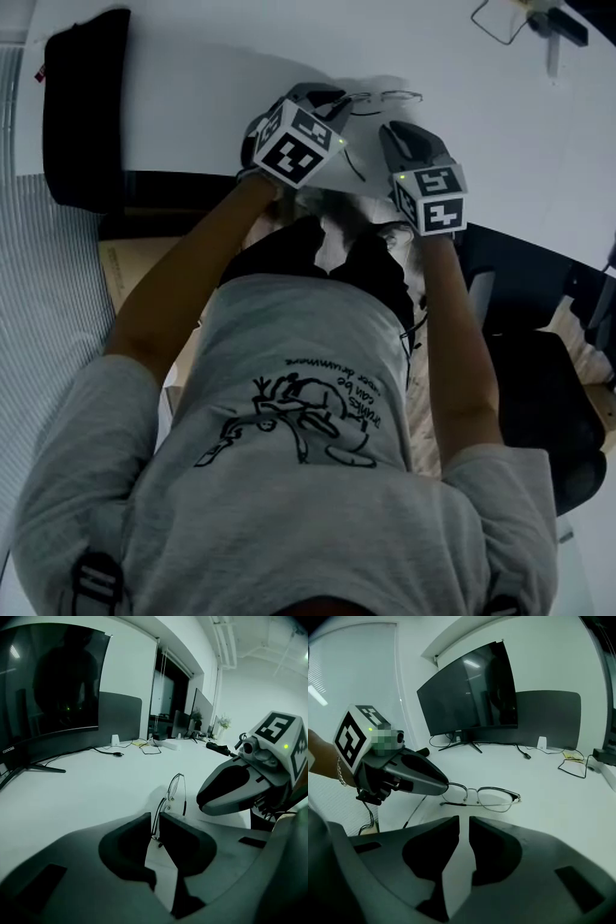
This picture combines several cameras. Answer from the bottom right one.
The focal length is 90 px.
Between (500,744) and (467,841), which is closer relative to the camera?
(467,841)

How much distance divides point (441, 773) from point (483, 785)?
110mm

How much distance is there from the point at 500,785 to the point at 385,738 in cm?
24.5

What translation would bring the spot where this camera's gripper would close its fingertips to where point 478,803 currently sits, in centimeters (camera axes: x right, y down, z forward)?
(3.7, 1.3, 6.7)

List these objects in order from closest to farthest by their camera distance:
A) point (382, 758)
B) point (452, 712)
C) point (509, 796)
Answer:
point (382, 758), point (509, 796), point (452, 712)

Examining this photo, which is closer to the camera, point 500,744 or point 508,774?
point 508,774

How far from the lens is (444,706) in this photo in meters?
0.471

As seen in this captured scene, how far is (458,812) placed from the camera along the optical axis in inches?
6.43

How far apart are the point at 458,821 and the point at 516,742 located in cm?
47.6

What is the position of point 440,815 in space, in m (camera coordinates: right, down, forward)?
(-0.043, 0.089, 0.165)

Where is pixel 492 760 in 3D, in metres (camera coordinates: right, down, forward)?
(0.113, -0.035, 0.330)

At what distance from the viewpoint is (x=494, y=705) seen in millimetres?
321

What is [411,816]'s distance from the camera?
0.171 meters

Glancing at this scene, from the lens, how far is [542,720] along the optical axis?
0.937 feet

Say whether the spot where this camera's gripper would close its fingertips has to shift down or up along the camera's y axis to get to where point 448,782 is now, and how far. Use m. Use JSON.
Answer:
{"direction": "up", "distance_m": 0.032}

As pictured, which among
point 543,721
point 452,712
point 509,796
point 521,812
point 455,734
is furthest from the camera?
point 455,734

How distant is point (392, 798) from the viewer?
238 mm

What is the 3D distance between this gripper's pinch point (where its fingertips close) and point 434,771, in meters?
0.093

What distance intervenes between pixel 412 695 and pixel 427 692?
1.193ft

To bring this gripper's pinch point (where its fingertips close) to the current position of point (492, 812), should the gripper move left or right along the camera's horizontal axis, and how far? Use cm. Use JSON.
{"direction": "right", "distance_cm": 5.9}

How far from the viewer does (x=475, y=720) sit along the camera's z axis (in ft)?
1.360

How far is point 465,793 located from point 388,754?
0.170m

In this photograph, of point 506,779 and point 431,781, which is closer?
point 431,781

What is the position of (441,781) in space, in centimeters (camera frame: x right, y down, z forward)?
(-3.6, 2.0, 16.0)

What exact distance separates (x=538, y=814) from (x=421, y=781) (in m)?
0.198

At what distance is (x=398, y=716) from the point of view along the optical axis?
66.2 centimetres

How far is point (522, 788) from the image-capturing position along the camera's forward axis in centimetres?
18.0
